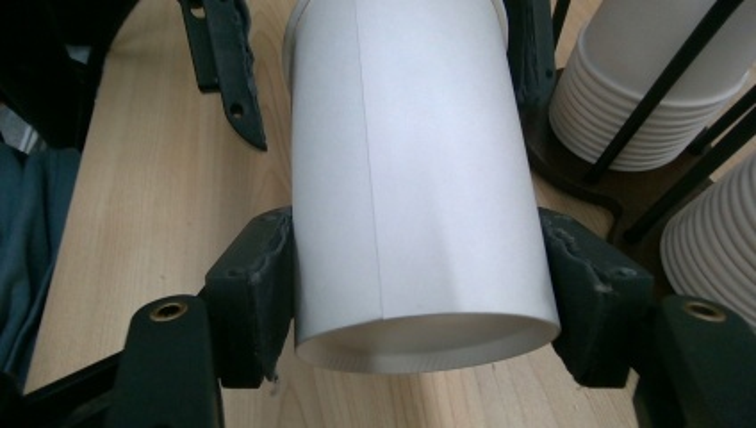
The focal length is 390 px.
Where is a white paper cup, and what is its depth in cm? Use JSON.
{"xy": [427, 298], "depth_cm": 6.4}
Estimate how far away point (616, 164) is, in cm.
20.9
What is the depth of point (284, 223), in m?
0.084
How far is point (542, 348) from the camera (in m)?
0.180
